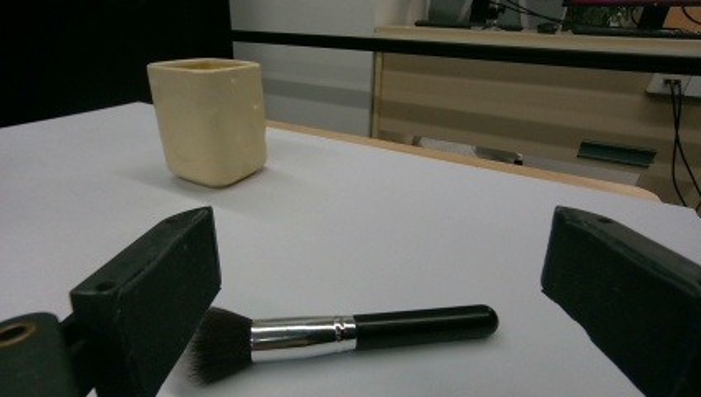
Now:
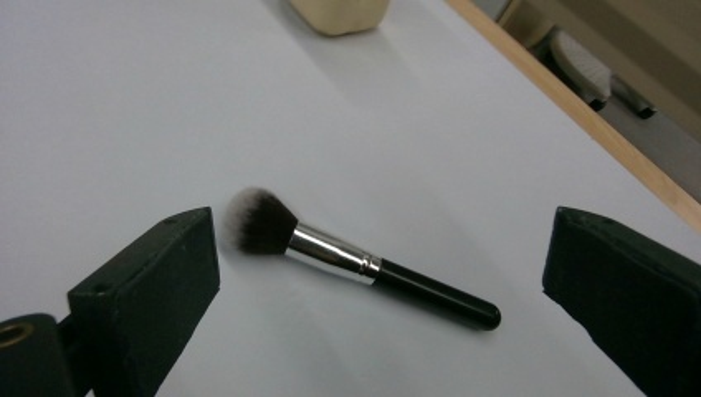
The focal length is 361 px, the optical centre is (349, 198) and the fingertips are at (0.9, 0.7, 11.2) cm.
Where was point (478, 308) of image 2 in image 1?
[471, 314]
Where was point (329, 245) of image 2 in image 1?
[294, 326]
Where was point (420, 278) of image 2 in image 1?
[402, 314]
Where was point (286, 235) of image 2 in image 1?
[246, 337]
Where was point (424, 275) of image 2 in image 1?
[404, 310]
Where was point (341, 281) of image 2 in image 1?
[324, 361]
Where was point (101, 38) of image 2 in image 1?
out of view
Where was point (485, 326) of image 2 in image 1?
[487, 329]
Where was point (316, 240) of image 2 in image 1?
[279, 327]
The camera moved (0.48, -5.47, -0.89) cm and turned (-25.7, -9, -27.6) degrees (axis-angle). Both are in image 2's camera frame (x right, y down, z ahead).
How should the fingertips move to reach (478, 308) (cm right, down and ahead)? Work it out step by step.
In image 1: (471, 314)
Lens distortion: small
Without the rotation = (471, 314) rotated by (25.7, 9, 27.6) degrees = (495, 211)
Parallax in y = 211 − 308 = -97 px
Pixels from centre = 211 − 198 = 13 px
Depth = (focal length × move down − pixels from centre × move ahead) ÷ parallax = (361 × (-5.47) − 13 × (-0.89)) ÷ (-97) = (-1974.67 − (-11.57)) ÷ (-97) = -1963.1 ÷ (-97) = 20.2 cm
Right of the camera = (x − centre x) × depth ÷ focal length = (478 − 349) × 20.2 ÷ 361 = 7.2 cm
Down from the camera = (y − centre y) × depth ÷ focal length = (308 − 198) × 20.2 ÷ 361 = 6.2 cm
From the fingertips = (right, down, depth) − fingertips = (7.2, 6.2, 20.2) − (0.9, 0.7, 11.2) = (6.3, 5.5, 9.0) cm
Would closing now pinch that exact spot? no
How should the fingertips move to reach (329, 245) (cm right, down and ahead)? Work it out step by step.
In image 1: (294, 326)
Lens distortion: small
Without the rotation = (294, 326) rotated by (25.7, 9, 27.6) degrees = (339, 140)
Parallax in y = 140 − 245 = -105 px
Pixels from centre = 140 − 198 = -58 px
Depth = (focal length × move down − pixels from centre × move ahead) ÷ parallax = (361 × (-5.47) − (-58) × (-0.89)) ÷ (-105) = (-1974.67 − 51.62) ÷ (-105) = -2026.29 ÷ (-105) = 19.3 cm
Right of the camera = (x − centre x) × depth ÷ focal length = (329 − 349) × 19.3 ÷ 361 = -1.1 cm
Down from the camera = (y − centre y) × depth ÷ focal length = (245 − 198) × 19.3 ÷ 361 = 2.5 cm
From the fingertips = (right, down, depth) − fingertips = (-1.1, 2.5, 19.3) − (0.9, 0.7, 11.2) = (-2.0, 1.8, 8.1) cm
Would closing now pinch that exact spot? no
